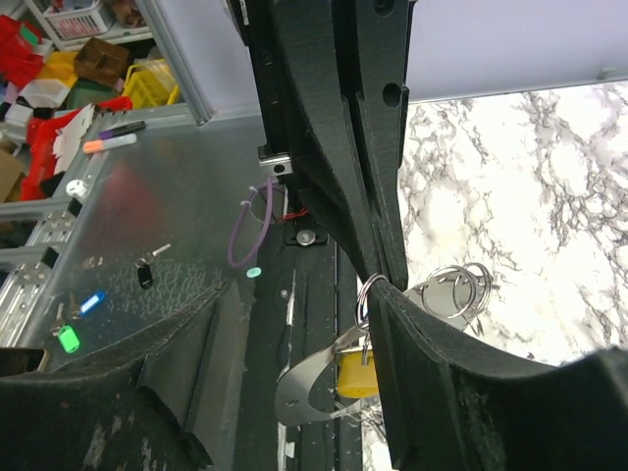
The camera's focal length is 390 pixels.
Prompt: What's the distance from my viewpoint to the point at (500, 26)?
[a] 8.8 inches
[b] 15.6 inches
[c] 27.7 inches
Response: [c]

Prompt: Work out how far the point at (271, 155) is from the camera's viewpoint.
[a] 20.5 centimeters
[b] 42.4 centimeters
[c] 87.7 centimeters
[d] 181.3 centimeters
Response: [a]

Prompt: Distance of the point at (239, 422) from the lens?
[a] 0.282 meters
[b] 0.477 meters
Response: [b]

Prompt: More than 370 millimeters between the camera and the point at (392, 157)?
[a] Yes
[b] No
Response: [b]

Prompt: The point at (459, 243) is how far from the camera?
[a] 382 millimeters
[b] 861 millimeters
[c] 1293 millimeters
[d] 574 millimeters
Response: [d]

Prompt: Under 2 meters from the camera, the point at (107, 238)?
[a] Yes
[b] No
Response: [a]

